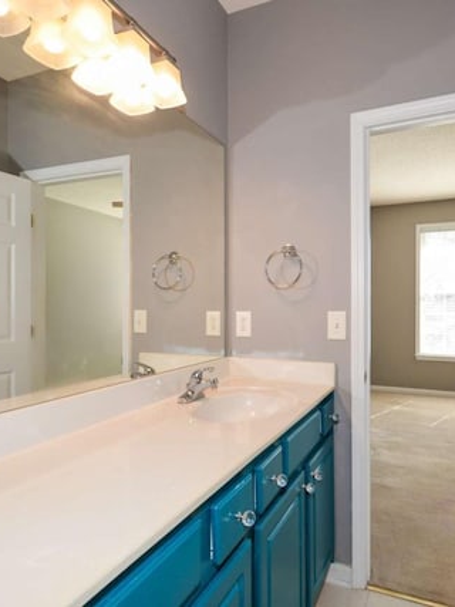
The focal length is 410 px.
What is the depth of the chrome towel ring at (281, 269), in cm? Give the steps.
Opposite edges: (285, 244), (284, 290)
True size ~ 22.6 cm
Size in pixels = sqrt((285 - 284)**2 + (290 - 244)**2) = 46 px
Depth = focal length * true size / size in pixels = 410 * 22.6 / 46 = 201.4 cm
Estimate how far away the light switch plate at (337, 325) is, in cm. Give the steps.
Opposite edges: (336, 310), (336, 340)
True size ~ 13.7 cm
Size in pixels = 340 - 310 = 30 px
Depth = focal length * true size / size in pixels = 410 * 13.7 / 30 = 187.2 cm
